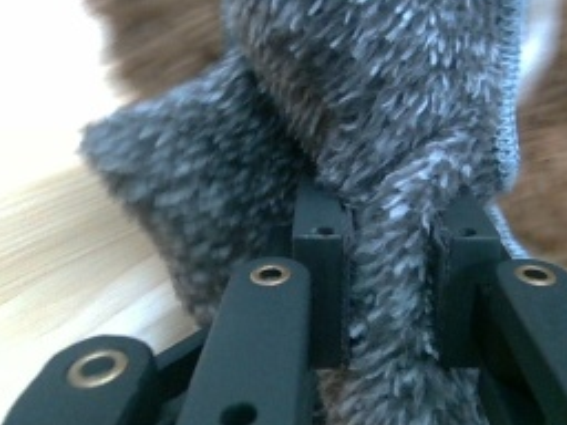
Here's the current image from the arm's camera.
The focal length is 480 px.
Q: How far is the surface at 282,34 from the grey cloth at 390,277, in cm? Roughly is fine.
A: 5
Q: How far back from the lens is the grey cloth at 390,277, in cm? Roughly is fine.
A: 9
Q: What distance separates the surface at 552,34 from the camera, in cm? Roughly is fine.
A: 16
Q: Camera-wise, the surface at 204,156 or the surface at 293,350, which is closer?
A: surface at 293,350
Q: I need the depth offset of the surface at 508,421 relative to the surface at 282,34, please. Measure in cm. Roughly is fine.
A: -3
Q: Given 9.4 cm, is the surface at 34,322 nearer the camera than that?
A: No
